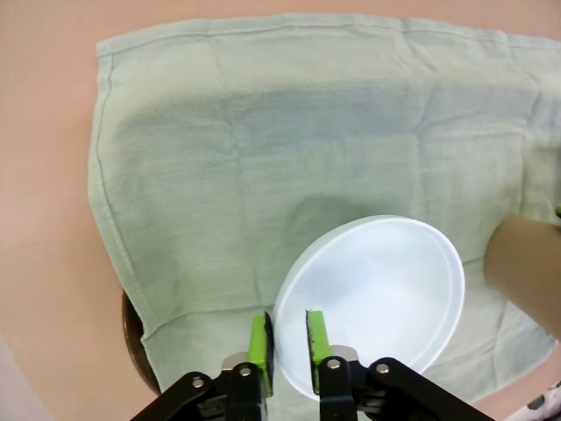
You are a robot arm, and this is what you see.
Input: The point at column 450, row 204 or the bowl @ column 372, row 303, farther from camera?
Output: the point at column 450, row 204
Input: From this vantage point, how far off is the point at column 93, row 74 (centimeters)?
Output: 16.2 centimeters
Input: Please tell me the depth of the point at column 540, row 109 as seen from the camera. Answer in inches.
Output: 7.3 inches
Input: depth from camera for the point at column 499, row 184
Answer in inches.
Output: 8.2 inches
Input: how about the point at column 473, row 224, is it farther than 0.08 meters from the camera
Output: yes
